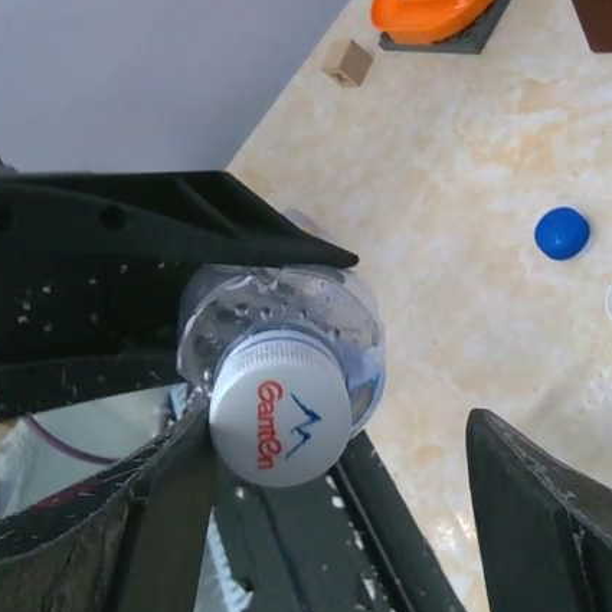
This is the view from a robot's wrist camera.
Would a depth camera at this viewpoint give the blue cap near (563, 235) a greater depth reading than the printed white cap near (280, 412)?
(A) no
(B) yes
B
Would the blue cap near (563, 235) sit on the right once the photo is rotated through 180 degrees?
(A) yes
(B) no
B
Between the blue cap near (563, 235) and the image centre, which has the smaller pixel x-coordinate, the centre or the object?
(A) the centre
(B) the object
A
